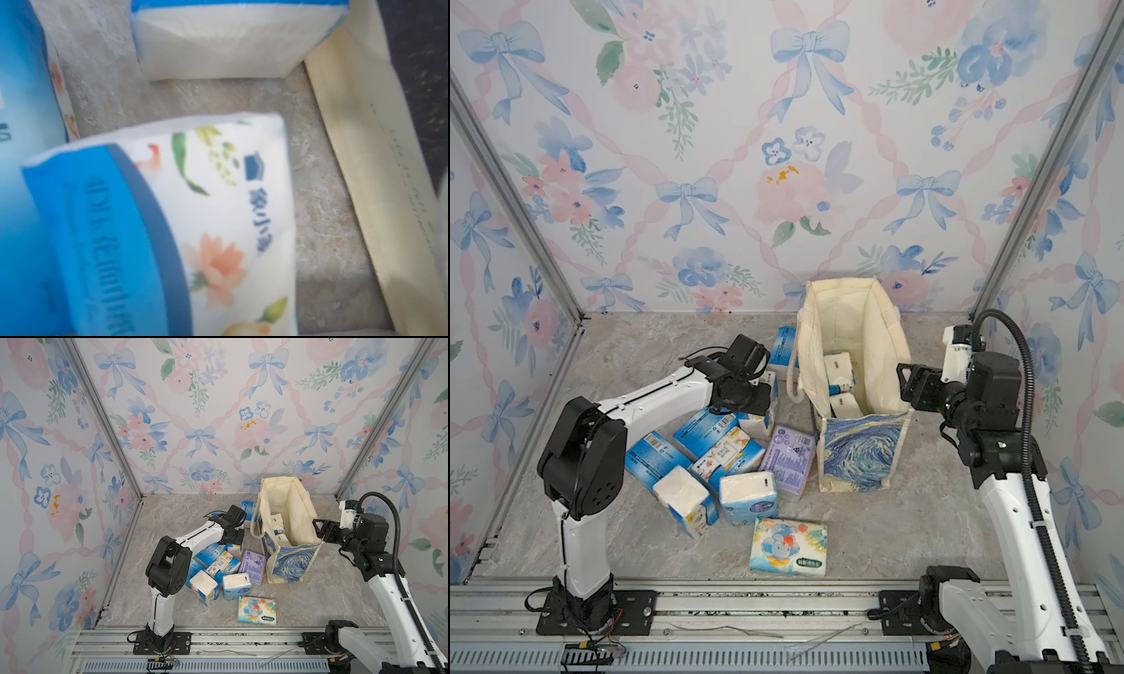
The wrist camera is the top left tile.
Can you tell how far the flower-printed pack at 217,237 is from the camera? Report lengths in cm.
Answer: ~5.1 centimetres.
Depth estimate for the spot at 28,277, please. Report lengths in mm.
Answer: ~74 millimetres.
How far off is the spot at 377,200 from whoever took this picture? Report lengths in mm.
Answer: ~162 millimetres.
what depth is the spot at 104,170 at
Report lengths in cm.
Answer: ~4.6 centimetres.
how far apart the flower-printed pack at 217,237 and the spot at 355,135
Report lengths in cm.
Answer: ~13.7 centimetres.
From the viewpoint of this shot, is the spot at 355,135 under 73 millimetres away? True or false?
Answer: False.
